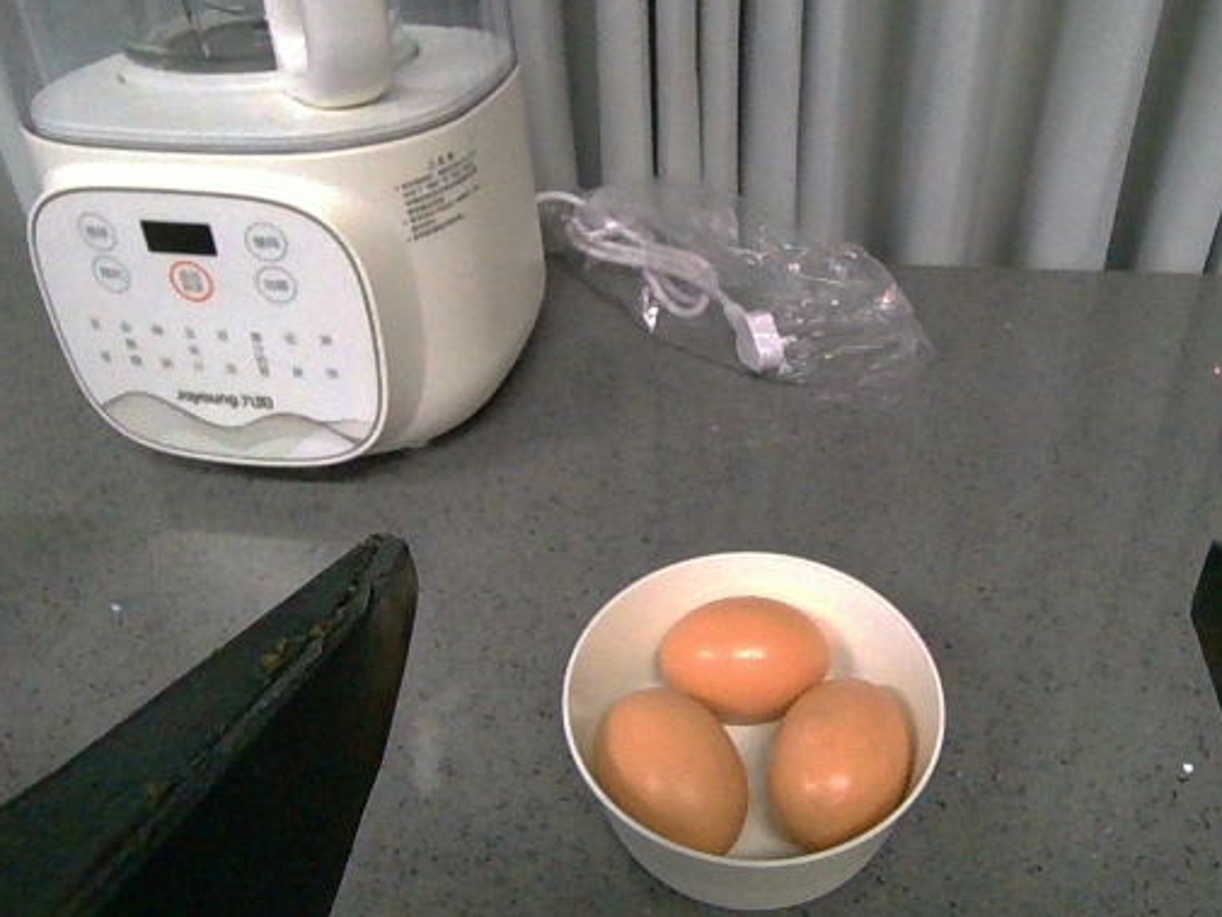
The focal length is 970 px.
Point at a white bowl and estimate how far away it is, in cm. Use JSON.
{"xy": [765, 872], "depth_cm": 25.7}
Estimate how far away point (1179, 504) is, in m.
0.45
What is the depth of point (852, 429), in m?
0.50
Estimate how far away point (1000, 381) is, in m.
0.55
